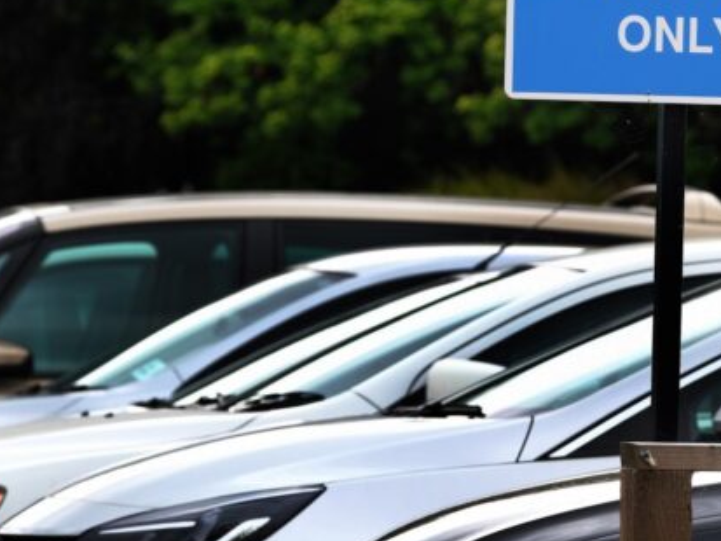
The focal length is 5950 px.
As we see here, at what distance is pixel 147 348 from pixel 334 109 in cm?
5210

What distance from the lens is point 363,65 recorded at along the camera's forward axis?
74046 millimetres

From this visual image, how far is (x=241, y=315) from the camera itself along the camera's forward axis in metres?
21.0

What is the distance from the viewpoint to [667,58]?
465 inches

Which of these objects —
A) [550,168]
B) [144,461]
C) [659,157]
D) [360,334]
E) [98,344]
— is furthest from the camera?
[550,168]

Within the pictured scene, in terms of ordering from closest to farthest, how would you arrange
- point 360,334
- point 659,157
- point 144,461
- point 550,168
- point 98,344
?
point 659,157
point 144,461
point 360,334
point 98,344
point 550,168

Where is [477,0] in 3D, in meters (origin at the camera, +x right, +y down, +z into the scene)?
(1.36, -3.15, 69.39)

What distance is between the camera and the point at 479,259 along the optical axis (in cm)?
2117

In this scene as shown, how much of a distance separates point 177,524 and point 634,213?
12507 mm

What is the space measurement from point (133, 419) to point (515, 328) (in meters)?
1.30

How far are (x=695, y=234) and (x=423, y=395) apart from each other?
370 inches

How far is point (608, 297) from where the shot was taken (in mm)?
16274

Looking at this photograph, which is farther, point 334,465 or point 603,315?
point 603,315

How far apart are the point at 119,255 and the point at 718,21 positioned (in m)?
12.8

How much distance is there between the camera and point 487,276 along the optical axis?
18654 mm

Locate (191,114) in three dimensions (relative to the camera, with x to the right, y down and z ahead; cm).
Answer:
(-212, -195, 7447)

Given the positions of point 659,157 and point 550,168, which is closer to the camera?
point 659,157

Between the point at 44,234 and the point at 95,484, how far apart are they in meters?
10.2

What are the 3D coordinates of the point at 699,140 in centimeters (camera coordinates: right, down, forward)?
(377, -145, 6612)

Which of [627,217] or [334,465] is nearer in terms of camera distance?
[334,465]

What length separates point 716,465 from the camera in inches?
346

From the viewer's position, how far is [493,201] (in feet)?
85.1

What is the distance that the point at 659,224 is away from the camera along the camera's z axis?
1162 centimetres
